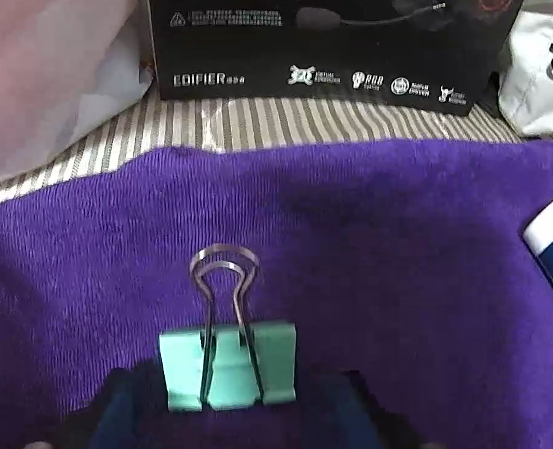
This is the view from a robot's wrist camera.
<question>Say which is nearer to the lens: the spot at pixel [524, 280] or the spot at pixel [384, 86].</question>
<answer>The spot at pixel [524, 280].</answer>
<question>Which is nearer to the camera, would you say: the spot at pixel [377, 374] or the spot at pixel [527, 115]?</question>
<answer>The spot at pixel [377, 374].</answer>
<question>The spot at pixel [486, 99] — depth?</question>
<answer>25.5 centimeters.</answer>
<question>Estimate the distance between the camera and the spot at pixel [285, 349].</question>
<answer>10.8 centimeters.</answer>
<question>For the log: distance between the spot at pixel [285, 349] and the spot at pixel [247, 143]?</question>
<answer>11.6 centimeters.</answer>
